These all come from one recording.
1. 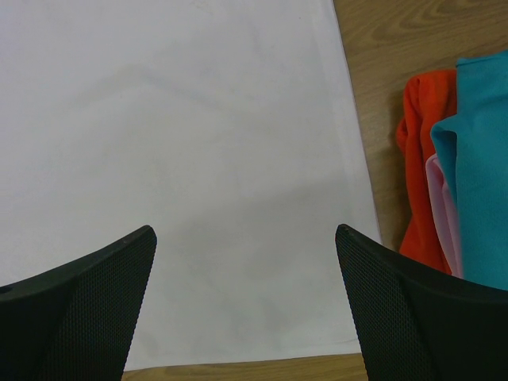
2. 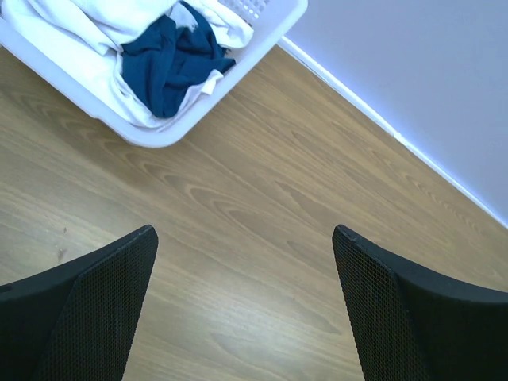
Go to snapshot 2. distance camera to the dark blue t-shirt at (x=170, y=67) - 0.34 meters
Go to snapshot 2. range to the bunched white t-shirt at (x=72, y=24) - 0.31 meters
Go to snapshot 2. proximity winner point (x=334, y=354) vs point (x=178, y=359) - point (x=178, y=359)
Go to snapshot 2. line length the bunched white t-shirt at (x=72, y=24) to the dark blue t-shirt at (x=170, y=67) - 0.10 meters
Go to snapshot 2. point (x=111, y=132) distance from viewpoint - 0.37 meters
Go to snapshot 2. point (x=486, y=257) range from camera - 0.65 meters
